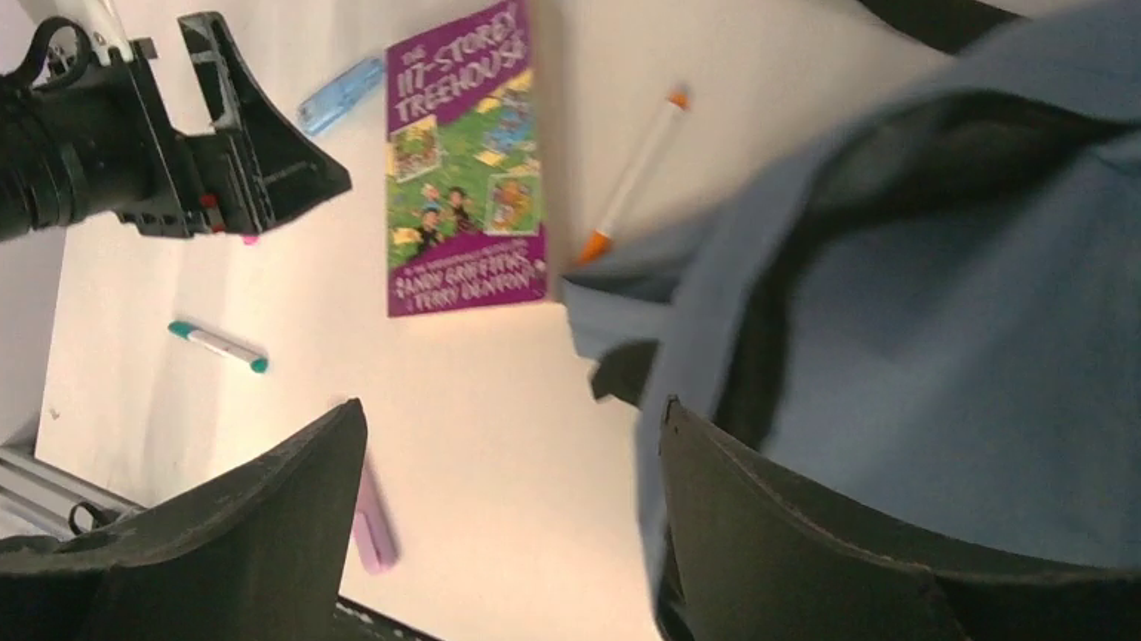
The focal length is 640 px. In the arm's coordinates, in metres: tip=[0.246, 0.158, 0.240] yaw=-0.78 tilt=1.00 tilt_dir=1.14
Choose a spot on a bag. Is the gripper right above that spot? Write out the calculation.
Bag: at (880, 314)
Where the gripper would land: (689, 385)
Error right in the image ≈ 0.086 m
Error up in the image ≈ 0.036 m
Image right, in the arm's axes = (cos(yaw), sin(yaw)) = (cos(-0.78), sin(-0.78)) = (0.711, -0.703)
Image up, in the arm's axes = (-sin(yaw), cos(yaw)) = (0.703, 0.711)
Move = error right × image right + error up × image up = 0.086 × (0.711, -0.703) + 0.036 × (0.703, 0.711) = (0.086, -0.035) m
Goal = tip + move = (0.246, 0.158) + (0.086, -0.035) = (0.332, 0.123) m
Distance to move = √(0.086² + (-0.035)²) = 0.093 m
Lined up (within 0.02 m)? 0.093 ≥ 0.02, so no
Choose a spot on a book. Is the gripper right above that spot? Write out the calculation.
Book: at (467, 236)
Where the gripper would land: (689, 385)
Error right in the image ≈ -0.145 m
Error up in the image ≈ 0.090 m
Image right, in the arm's axes = (cos(yaw), sin(yaw)) = (cos(-0.78), sin(-0.78)) = (0.711, -0.703)
Image up, in the arm's axes = (-sin(yaw), cos(yaw)) = (0.703, 0.711)
Move = error right × image right + error up × image up = -0.145 × (0.711, -0.703) + 0.090 × (0.703, 0.711) = (-0.040, 0.166) m
Goal = tip + move = (0.246, 0.158) + (-0.040, 0.166) = (0.206, 0.324) m
Distance to move = √((-0.040)² + 0.166²) = 0.171 m
Lined up (within 0.02 m)? 0.171 ≥ 0.02, so no
